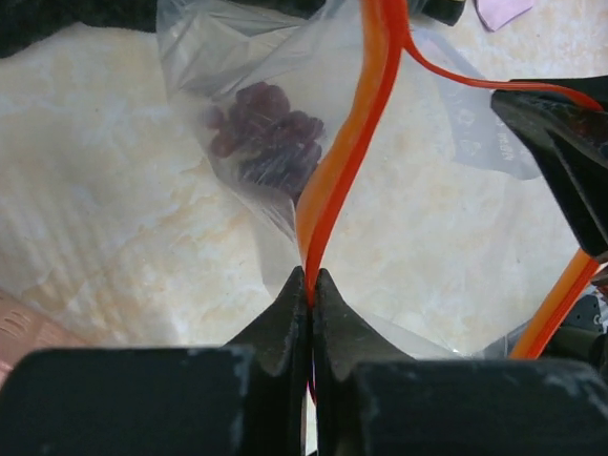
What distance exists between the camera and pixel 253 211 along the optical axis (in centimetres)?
37.5

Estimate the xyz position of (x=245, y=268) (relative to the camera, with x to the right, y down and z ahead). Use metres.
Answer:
(-0.054, 0.037, 0.378)

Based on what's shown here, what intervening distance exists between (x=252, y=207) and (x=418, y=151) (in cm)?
20.4

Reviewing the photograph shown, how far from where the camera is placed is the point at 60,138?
0.312 meters

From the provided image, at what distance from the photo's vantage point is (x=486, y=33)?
48.3cm

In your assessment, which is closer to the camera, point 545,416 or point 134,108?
point 545,416

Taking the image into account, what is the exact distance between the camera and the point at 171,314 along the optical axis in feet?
1.159

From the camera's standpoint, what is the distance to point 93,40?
1.038ft

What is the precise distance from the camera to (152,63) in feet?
1.100

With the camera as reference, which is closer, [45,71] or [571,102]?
[571,102]

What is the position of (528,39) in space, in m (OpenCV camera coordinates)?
(0.287, -0.241, 0.513)

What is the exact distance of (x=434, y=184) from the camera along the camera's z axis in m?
0.463

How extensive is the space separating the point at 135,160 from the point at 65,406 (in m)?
0.333

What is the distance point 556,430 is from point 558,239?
2.044 ft

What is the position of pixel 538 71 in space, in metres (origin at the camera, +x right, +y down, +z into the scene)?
(0.305, -0.203, 0.524)

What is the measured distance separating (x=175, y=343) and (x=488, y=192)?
0.393 meters

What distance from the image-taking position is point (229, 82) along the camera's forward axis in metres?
0.325

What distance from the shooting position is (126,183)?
333mm

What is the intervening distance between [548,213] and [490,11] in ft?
0.888

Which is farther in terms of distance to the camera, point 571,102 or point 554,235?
point 554,235

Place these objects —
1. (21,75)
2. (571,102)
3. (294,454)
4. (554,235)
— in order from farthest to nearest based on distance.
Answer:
(554,235), (21,75), (571,102), (294,454)

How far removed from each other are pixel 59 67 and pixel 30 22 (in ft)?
0.162

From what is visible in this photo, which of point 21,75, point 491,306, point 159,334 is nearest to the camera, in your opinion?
point 21,75
